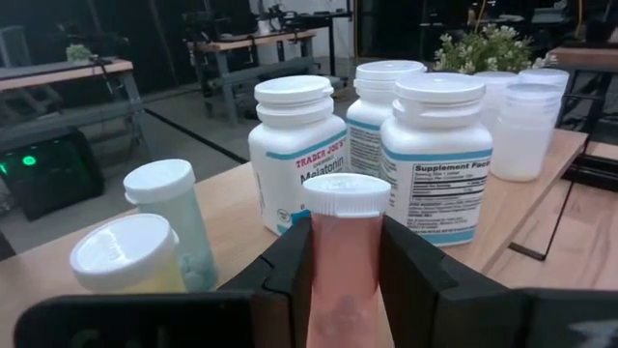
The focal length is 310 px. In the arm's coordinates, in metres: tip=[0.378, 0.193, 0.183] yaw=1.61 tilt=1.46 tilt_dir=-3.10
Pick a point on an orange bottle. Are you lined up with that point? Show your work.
Orange bottle: at (345, 241)
Going straight down, the gripper lands at: (340, 232)
Offset right in the image ≈ 0.000 m
Offset up in the image ≈ -0.016 m
Image right, in the arm's axes = (cos(yaw), sin(yaw)) = (cos(1.61), sin(1.61)) = (-0.039, 0.999)
Image up, in the arm's axes = (-sin(yaw), cos(yaw)) = (-0.999, -0.039)
Move = offset right × image right + offset up × image up = 0.000 × (-0.039, 0.999) + (-0.016) × (-0.999, -0.039) = (0.016, 0.001) m
Goal = tip + move = (0.378, 0.193) + (0.016, 0.001) = (0.394, 0.194) m
Distance to move = √(0.016² + 0.001²) = 0.016 m
Lined up (within 0.02 m)? 0.016 < 0.02, so yes
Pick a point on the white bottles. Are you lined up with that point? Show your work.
White bottles: at (436, 150)
Going straight down, the gripper lands at: (340, 232)
Offset right in the image ≈ 0.044 m
Offset up in the image ≈ 0.036 m
Image right, in the arm's axes = (cos(yaw), sin(yaw)) = (cos(1.61), sin(1.61)) = (-0.039, 0.999)
Image up, in the arm's axes = (-sin(yaw), cos(yaw)) = (-0.999, -0.039)
Move = offset right × image right + offset up × image up = 0.044 × (-0.039, 0.999) + 0.036 × (-0.999, -0.039) = (-0.038, 0.043) m
Goal = tip + move = (0.378, 0.193) + (-0.038, 0.043) = (0.340, 0.236) m
Distance to move = √((-0.038)² + 0.043²) = 0.057 m
Lined up (within 0.02 m)? 0.057 ≥ 0.02, so no
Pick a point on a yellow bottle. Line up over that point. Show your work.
Yellow bottle: at (126, 256)
Going straight down, the gripper lands at: (340, 232)
Offset right in the image ≈ -0.062 m
Offset up in the image ≈ -0.021 m
Image right, in the arm's axes = (cos(yaw), sin(yaw)) = (cos(1.61), sin(1.61)) = (-0.039, 0.999)
Image up, in the arm's axes = (-sin(yaw), cos(yaw)) = (-0.999, -0.039)
Move = offset right × image right + offset up × image up = -0.062 × (-0.039, 0.999) + (-0.021) × (-0.999, -0.039) = (0.023, -0.061) m
Goal = tip + move = (0.378, 0.193) + (0.023, -0.061) = (0.401, 0.132) m
Distance to move = √(0.023² + (-0.061)²) = 0.065 m
Lined up before moving (within 0.02 m)? 0.065 ≥ 0.02, so no
